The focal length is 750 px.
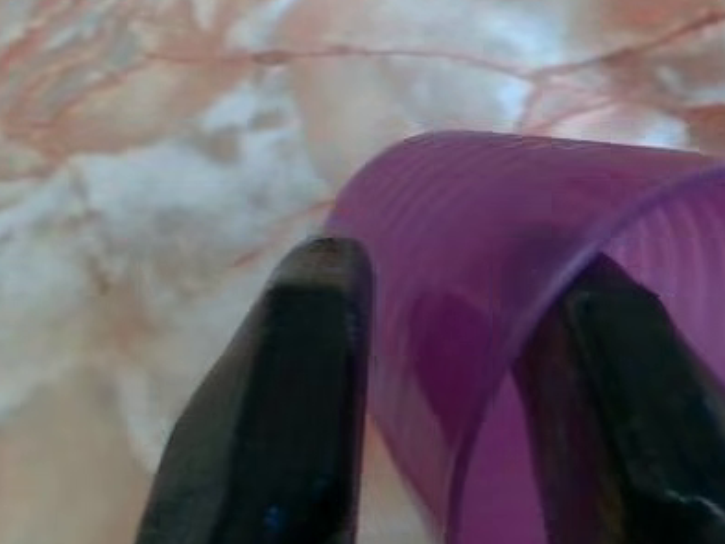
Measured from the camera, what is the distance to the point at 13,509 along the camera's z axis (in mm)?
210

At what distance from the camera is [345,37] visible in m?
0.21

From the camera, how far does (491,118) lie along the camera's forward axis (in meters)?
0.20

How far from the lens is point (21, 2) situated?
26.1 cm

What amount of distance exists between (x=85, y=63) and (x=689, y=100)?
0.608ft

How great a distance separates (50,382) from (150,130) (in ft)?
0.26

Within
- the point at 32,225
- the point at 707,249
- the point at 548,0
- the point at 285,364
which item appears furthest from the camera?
the point at 32,225

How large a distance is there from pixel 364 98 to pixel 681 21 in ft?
0.28

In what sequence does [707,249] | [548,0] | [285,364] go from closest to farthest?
[285,364] → [707,249] → [548,0]

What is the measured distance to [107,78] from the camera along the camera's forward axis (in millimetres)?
240

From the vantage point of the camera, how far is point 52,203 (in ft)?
0.77

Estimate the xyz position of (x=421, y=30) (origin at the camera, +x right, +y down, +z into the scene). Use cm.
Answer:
(1.7, -6.9, 20.8)

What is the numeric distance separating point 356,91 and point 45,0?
0.13 meters

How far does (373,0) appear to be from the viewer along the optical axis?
21.5 cm

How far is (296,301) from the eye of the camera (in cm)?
7.6

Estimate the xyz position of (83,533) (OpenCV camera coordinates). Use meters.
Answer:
(-0.072, 0.067, 0.202)

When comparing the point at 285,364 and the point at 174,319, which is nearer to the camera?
the point at 285,364

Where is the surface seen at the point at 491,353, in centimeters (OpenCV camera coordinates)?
(1.4, 0.9, 8.1)

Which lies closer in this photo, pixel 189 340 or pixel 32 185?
pixel 189 340

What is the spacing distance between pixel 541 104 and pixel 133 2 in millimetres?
141

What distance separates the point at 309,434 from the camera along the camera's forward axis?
0.207 feet

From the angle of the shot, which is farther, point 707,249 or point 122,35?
point 122,35
